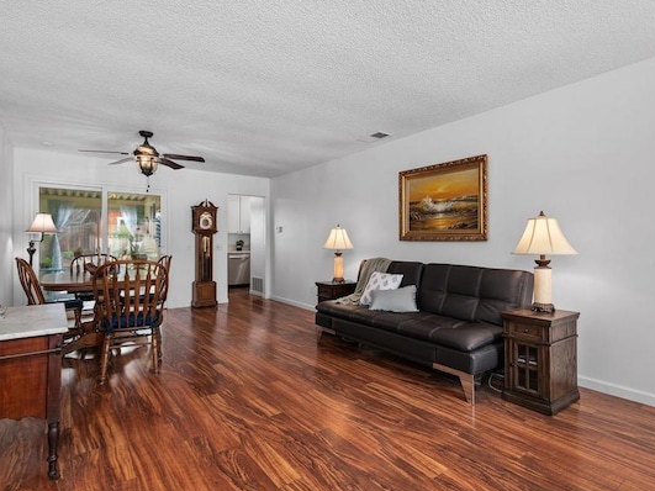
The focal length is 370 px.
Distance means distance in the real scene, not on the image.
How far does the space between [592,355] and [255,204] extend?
22.0ft

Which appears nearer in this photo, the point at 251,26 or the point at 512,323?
the point at 251,26

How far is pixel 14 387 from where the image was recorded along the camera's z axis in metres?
1.86

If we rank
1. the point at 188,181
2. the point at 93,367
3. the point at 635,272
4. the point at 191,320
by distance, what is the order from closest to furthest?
the point at 635,272 < the point at 93,367 < the point at 191,320 < the point at 188,181

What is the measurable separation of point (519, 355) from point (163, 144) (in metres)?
4.92

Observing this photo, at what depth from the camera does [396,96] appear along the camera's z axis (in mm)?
3505

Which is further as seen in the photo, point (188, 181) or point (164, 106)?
point (188, 181)

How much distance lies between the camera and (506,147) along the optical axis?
3.67 m

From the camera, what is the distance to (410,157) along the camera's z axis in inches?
186

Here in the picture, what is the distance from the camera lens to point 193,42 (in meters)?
2.58

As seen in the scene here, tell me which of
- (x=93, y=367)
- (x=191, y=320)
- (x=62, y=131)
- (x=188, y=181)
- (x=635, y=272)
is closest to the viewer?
(x=635, y=272)

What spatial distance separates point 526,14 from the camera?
2.22 meters

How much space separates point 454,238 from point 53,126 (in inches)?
190

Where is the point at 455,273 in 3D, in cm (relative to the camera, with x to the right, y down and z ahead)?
(132, 29, 380)

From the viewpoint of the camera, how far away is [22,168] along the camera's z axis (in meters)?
5.56

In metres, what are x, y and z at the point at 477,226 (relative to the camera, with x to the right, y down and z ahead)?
(1.59, -0.20, 3.92)

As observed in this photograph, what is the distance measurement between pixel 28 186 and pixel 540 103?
22.0 feet

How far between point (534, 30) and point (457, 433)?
2617mm

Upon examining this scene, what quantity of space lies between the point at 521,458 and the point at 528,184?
241 centimetres

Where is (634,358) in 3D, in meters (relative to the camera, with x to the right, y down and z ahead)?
(2.36, 0.87, 2.82)

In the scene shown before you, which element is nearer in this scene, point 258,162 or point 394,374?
point 394,374

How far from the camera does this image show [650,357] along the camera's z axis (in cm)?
274

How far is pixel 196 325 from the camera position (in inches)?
209
